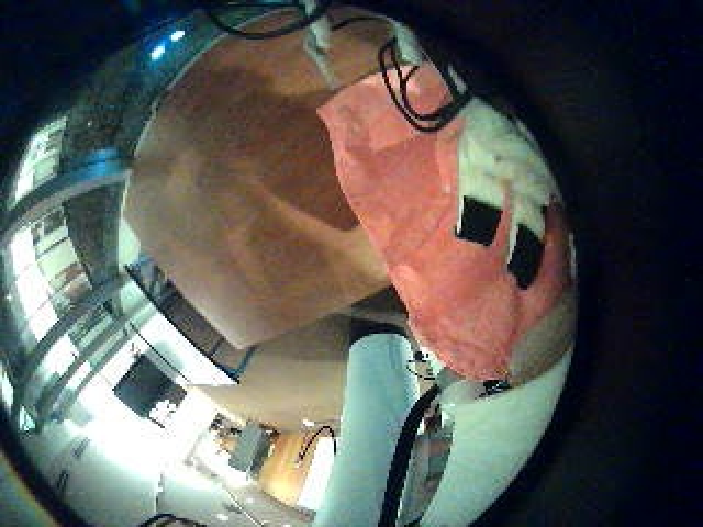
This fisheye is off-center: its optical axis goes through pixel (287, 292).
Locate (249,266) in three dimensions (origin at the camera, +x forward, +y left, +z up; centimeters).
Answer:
(32.0, 7.3, 5.1)

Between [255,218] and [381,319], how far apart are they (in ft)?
3.952

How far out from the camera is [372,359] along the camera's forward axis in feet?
3.139

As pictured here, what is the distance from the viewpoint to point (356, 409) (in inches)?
29.56

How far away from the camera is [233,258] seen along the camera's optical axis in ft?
1.048

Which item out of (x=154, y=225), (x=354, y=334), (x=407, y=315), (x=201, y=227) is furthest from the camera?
(x=354, y=334)

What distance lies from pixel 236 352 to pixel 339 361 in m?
1.332

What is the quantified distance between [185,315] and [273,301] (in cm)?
246.9

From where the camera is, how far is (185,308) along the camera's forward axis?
7.396 ft

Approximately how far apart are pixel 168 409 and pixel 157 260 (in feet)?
23.272

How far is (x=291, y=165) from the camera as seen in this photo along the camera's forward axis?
0.659ft

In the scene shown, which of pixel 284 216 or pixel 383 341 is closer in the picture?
pixel 284 216

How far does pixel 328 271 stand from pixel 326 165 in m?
0.165

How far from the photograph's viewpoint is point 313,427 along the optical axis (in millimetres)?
3387

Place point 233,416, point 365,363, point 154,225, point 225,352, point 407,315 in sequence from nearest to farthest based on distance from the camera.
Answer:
point 154,225, point 365,363, point 407,315, point 225,352, point 233,416

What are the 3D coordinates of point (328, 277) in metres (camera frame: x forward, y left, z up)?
(0.281, -0.074, 0.025)

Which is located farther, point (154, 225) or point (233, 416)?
point (233, 416)

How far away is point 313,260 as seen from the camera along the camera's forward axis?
27.3 cm

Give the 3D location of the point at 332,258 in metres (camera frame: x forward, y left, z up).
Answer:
(0.260, -0.077, 0.056)

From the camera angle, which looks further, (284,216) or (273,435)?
(273,435)

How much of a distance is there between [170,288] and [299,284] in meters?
1.778

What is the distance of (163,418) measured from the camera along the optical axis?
4.049 metres

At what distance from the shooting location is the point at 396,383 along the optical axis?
29.50 inches
